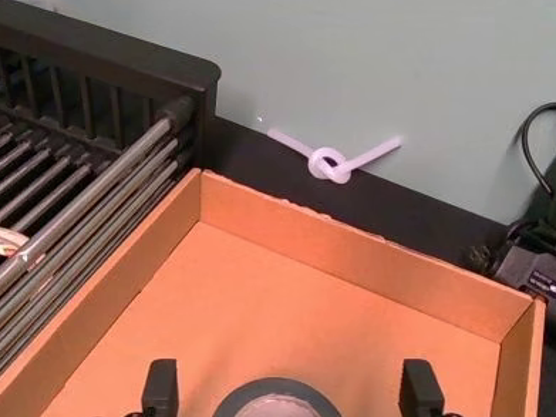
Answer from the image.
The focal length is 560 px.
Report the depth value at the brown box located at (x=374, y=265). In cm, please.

30.8 cm

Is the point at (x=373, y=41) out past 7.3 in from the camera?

yes

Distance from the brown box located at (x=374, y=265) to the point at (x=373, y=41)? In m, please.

0.138 m

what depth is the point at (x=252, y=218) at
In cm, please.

32.7 cm

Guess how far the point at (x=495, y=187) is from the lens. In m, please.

0.364 m

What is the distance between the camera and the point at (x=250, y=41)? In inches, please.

15.1 in

